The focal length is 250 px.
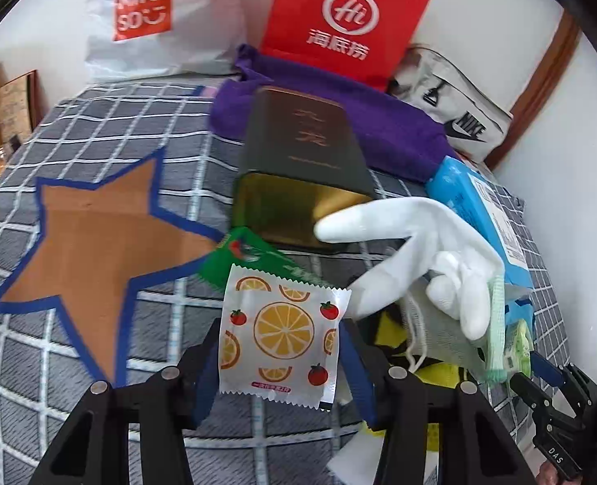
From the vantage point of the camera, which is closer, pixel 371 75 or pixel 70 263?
pixel 70 263

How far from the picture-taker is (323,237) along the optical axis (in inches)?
5.53

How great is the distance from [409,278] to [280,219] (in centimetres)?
7.9

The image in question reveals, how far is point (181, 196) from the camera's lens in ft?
0.536

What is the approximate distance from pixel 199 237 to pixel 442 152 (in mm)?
385

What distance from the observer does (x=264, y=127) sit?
13.9cm

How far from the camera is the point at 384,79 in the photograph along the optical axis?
0.358 meters

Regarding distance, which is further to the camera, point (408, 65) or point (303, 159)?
point (408, 65)

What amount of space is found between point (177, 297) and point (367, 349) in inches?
4.02

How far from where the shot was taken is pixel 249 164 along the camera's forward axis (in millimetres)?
119

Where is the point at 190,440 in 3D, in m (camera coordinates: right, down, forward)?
(-0.051, 0.096, 0.086)

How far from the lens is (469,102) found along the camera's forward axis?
36.5 centimetres

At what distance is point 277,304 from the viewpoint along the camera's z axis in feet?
0.351

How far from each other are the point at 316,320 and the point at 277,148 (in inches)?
3.53

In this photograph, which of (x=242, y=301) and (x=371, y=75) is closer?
(x=242, y=301)

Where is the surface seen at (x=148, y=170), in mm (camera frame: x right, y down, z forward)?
(-116, -59, 168)

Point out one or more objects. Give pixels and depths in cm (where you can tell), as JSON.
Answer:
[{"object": "brown star", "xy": [94, 259], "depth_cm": 11.8}, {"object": "white glove", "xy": [423, 246], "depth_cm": 12.1}, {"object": "checked bedspread", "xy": [62, 394]}, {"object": "orange-print sachet", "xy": [281, 345], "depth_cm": 10.0}, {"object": "green packet", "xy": [242, 257], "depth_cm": 13.6}, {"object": "dark tin", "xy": [304, 172], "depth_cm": 12.3}]

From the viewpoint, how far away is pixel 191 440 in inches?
3.41
